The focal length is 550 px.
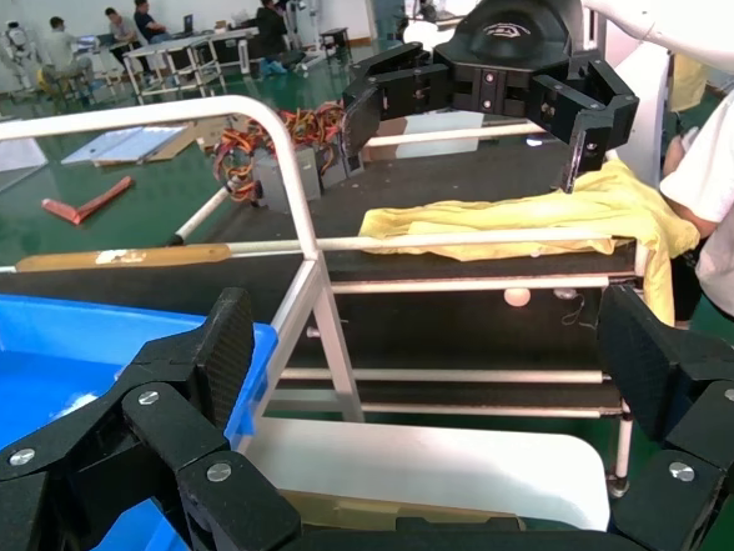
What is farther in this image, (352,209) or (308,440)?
(352,209)

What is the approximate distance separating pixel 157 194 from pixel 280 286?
358.2 cm

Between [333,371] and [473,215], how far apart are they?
1.582 feet

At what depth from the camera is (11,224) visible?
3.634 meters

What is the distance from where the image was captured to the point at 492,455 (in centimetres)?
73.2

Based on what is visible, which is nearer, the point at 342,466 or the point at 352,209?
the point at 342,466

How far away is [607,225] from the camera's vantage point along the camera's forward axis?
1.027m

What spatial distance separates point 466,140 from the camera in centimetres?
185.7

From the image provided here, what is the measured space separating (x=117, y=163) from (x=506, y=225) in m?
4.305

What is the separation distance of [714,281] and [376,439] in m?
0.832

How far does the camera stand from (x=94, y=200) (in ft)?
12.899

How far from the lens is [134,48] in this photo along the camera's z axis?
6.341 m

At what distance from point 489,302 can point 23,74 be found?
6.880 m

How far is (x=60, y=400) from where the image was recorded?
565 mm

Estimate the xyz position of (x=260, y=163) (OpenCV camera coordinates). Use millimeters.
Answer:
(-292, -309, 1510)

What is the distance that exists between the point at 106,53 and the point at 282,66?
80.48 inches

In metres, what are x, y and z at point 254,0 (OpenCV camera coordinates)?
(-1.275, -3.117, 6.200)

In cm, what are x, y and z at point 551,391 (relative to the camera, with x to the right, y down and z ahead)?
(45.4, 28.6, 131.5)

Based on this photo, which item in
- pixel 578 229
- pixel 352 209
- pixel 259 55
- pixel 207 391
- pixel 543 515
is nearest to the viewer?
pixel 207 391

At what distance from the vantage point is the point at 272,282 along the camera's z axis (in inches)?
30.06

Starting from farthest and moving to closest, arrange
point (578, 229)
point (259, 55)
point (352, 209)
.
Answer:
point (259, 55), point (352, 209), point (578, 229)

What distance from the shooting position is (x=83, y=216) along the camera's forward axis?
11.994ft

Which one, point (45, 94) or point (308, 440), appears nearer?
point (308, 440)
